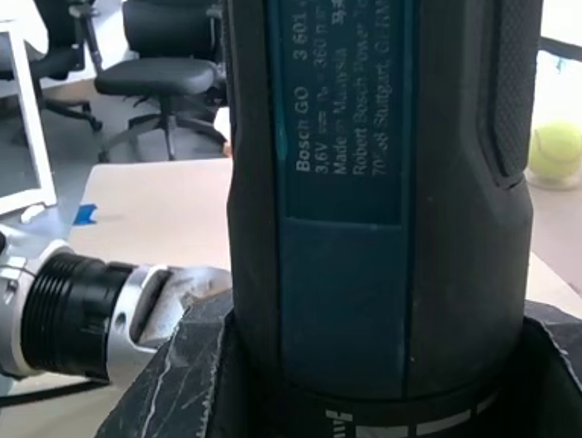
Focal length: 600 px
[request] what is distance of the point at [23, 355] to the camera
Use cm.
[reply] 26.7 cm
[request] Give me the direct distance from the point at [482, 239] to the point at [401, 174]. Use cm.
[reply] 1.2 cm
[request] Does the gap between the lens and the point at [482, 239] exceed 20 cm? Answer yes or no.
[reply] no
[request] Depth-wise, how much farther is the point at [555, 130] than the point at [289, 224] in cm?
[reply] 51.1 cm
